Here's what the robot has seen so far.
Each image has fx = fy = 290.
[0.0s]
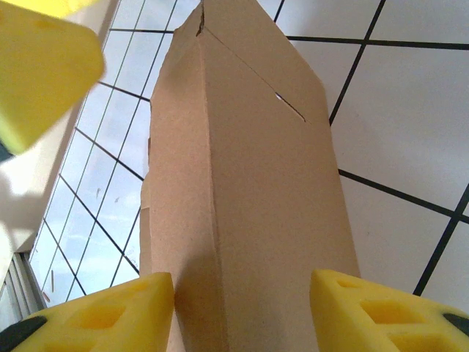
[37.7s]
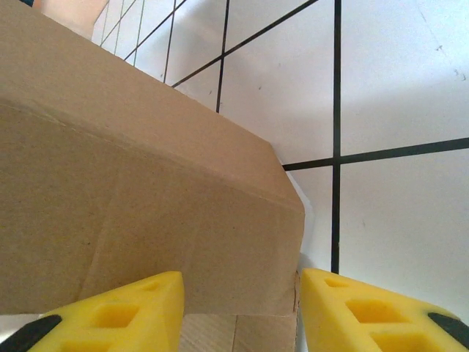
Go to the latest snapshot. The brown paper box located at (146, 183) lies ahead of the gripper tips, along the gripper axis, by 0.7 cm.
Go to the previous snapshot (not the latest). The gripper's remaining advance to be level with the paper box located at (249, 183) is 2.7 cm.
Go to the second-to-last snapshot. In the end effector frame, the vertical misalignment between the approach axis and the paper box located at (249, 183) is 2.3 cm up.
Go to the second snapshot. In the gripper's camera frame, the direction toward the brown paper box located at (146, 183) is up.
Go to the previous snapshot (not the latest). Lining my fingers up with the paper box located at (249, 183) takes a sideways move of 0.3 cm right.
